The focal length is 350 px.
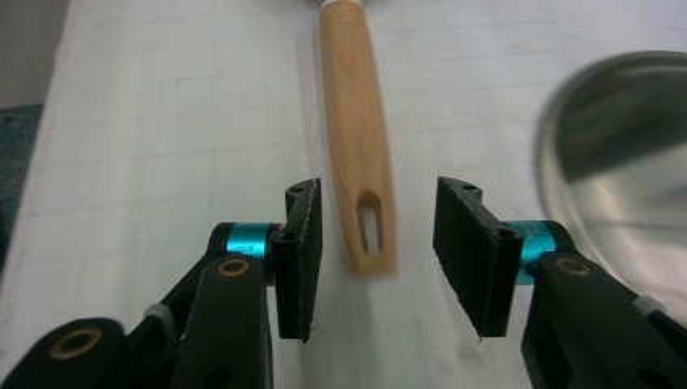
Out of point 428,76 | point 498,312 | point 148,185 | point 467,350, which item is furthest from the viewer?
point 428,76

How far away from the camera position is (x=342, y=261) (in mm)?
130

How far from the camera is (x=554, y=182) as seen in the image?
0.463ft

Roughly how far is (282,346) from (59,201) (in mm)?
105

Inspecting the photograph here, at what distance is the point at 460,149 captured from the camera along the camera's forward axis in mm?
149

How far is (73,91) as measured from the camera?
0.158 metres

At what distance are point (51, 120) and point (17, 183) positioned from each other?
1.20 inches

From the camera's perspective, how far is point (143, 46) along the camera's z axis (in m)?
0.169

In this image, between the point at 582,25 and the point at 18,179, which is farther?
the point at 582,25

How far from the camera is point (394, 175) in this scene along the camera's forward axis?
144 mm

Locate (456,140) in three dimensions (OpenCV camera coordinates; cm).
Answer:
(4.9, -2.3, 15.1)

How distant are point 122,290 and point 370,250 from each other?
9.0 cm

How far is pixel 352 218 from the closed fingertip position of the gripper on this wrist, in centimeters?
1.3

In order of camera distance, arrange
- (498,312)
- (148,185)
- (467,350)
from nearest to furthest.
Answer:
(498,312) < (467,350) < (148,185)

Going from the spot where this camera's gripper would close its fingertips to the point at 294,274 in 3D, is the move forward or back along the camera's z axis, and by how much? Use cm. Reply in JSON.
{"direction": "back", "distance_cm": 4.6}

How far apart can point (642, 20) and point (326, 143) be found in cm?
17.8

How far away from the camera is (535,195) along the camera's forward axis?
0.142m

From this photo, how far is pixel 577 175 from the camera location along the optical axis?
0.142m

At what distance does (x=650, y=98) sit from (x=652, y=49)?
0.119 feet

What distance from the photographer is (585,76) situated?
6.39 inches

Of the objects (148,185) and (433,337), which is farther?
(148,185)

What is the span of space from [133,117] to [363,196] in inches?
4.28

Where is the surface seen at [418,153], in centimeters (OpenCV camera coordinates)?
(3.2, -1.7, 14.9)

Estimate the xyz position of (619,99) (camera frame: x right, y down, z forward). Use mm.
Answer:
(125, -43, 157)

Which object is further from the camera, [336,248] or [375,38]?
[375,38]

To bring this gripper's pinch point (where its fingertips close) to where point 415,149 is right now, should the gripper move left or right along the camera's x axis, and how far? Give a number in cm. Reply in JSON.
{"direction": "right", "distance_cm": 2.2}

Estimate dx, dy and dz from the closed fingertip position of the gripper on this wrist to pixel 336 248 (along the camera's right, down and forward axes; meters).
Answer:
(-0.011, 0.014, 0.020)
